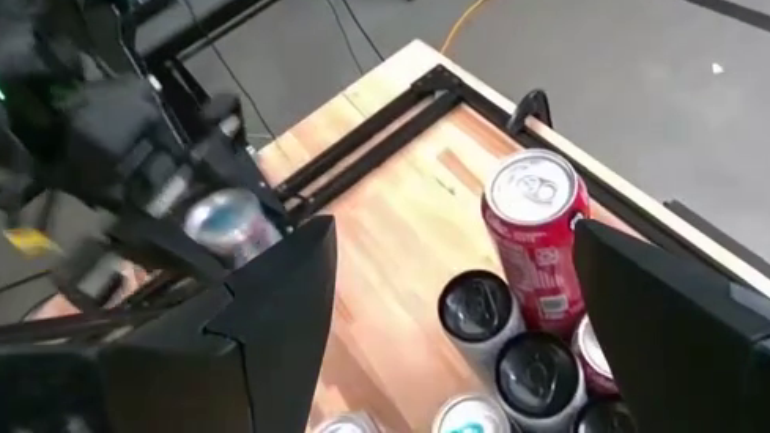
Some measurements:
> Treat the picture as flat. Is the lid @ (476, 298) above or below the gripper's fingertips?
below
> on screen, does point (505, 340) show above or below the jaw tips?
below
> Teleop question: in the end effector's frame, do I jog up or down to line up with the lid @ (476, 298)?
down
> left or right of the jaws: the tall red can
right
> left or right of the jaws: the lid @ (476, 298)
right
